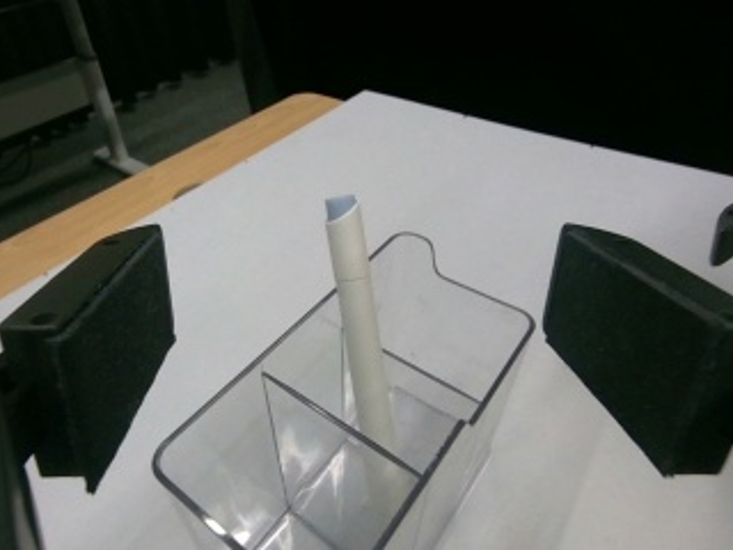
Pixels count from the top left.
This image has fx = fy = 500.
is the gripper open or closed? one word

Open

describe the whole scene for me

Two dark gripper fingers frame a clear plastic organizer with dividers, which has a white pen-like stick standing in it. The organizer sits on a white surface over a wooden table. The background is mostly dark, with a pale metal stand or leg at the upper left.

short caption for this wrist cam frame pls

White marker-like stick in clear divided holder

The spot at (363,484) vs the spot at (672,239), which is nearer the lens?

the spot at (363,484)

